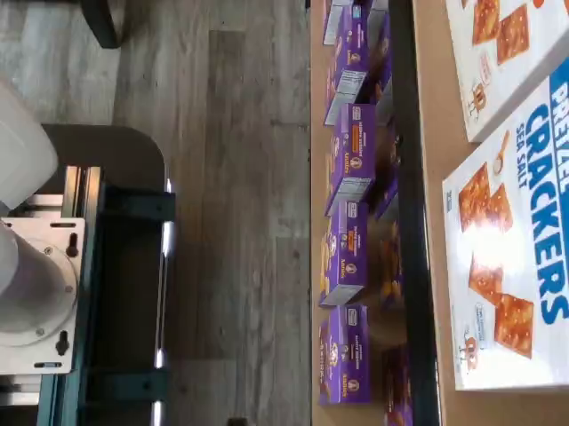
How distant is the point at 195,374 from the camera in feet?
3.196

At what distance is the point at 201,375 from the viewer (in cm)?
97.4
